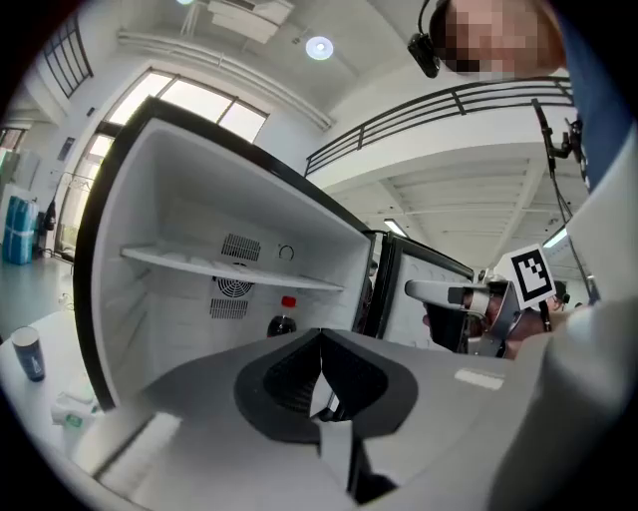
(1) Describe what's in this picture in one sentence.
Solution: A wrist-camera fisheye view shows a gripper in front of an open, mostly empty mini fridge in a bright, high-ceilinged room, with a person wearing a headset at the upper right.
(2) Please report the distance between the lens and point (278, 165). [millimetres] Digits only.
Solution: 154
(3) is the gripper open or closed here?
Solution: Slightly open
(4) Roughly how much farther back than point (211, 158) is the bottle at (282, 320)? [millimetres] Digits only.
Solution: 182
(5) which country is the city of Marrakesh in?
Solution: Marrakesh is in Morocco.
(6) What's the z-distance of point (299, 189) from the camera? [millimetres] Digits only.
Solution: 177
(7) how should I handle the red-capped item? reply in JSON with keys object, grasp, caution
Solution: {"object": "dark bottle with red cap", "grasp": "grip the body from the side with gentle, even force and keep it upright", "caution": "avoid hitting the shelf above, and don't squeeze or shake it"}
